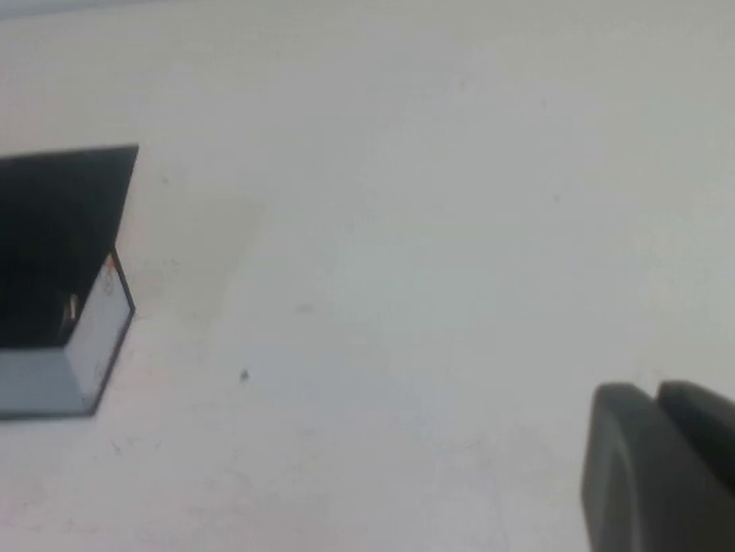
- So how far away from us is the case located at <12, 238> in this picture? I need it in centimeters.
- 38.3 centimeters
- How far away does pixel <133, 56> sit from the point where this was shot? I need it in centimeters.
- 66.3 centimeters
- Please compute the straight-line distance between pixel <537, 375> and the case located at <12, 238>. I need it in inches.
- 9.7 inches
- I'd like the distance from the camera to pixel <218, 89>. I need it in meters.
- 0.598 meters
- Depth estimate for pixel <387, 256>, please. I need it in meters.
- 0.422 meters
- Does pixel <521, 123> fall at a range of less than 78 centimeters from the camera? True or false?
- True
